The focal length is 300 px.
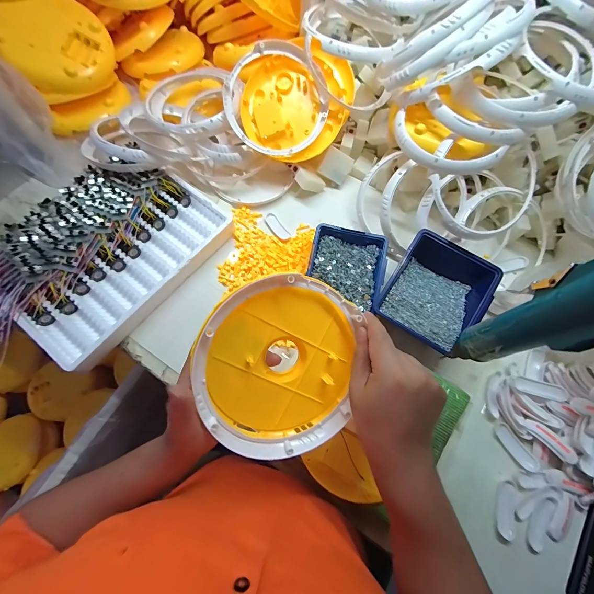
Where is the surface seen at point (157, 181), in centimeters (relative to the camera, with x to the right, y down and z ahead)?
(-25.5, -21.0, 54.2)

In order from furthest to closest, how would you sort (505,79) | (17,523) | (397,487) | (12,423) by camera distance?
(12,423)
(505,79)
(17,523)
(397,487)

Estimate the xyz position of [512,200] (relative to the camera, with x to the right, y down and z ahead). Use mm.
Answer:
(384, -173, 530)

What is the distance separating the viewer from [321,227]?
0.50m

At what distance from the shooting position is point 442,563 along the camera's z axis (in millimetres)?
262

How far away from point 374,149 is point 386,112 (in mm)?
75

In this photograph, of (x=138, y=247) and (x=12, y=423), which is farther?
(x=12, y=423)

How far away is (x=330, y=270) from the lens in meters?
0.49

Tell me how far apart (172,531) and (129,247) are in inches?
16.70

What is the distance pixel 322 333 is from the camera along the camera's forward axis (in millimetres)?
323

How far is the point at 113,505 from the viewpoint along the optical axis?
294mm

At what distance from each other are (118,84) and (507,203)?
0.80m

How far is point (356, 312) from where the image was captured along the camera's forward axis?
12.40 inches

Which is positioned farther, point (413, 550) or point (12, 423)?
point (12, 423)

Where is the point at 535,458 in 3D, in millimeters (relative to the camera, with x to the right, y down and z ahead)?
(345, 234, 431)

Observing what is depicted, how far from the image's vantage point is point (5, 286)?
0.46 metres

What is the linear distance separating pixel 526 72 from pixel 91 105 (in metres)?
0.81

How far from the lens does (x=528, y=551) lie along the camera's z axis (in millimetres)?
393

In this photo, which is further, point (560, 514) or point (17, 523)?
point (560, 514)

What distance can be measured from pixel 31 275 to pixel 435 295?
2.120 ft

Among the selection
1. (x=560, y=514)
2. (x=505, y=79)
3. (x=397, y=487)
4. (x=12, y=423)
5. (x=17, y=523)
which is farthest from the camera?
(x=12, y=423)

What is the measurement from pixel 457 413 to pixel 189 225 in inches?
21.54

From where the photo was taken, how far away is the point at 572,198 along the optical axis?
0.45 meters
